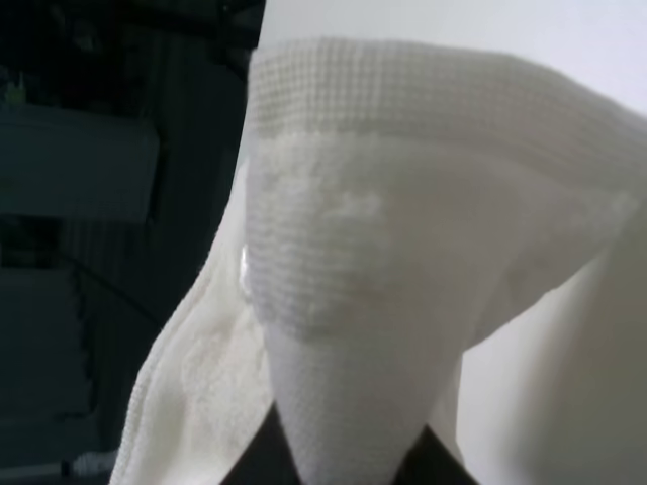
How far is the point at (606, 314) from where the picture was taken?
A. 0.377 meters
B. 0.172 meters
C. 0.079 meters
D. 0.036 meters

B. 0.172 meters

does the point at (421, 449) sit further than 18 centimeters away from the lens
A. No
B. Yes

A. No

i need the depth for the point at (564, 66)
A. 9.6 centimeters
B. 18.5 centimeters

B. 18.5 centimeters

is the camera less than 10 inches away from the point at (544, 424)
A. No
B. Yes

B. Yes

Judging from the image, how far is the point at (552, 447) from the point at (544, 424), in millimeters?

7 millimeters

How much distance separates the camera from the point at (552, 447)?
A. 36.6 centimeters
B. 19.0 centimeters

B. 19.0 centimeters

